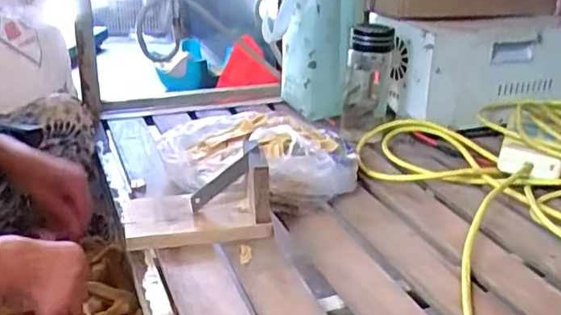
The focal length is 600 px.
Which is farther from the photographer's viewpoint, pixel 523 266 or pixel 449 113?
pixel 449 113

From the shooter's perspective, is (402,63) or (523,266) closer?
(523,266)

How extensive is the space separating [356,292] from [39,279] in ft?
0.97

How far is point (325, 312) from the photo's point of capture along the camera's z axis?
0.57m

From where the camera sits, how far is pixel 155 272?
603mm

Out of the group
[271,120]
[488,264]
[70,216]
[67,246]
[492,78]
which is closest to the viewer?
[67,246]

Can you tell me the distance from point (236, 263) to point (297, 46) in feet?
1.73

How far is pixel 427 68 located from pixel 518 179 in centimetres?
24.7

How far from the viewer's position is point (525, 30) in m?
0.96

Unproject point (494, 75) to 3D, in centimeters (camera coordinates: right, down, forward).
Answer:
(34.5, -13.2, 95.5)

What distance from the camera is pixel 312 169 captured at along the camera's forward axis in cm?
74.5

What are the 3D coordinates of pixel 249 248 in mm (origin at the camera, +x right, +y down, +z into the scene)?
(-34, 98, 647)

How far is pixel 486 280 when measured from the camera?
24.32 inches

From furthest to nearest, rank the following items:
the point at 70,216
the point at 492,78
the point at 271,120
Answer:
the point at 492,78 → the point at 271,120 → the point at 70,216

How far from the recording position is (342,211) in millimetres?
714

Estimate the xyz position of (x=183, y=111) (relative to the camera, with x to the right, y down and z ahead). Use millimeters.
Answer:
(-163, -77, 1009)

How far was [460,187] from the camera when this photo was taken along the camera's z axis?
79.3cm

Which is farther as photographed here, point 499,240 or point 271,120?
point 271,120

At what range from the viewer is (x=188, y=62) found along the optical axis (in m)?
2.18

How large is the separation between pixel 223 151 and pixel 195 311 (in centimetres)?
28.5

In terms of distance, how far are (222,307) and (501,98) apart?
2.070 ft

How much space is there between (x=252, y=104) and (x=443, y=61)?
0.34 m

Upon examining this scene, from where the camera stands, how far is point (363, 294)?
0.58 m
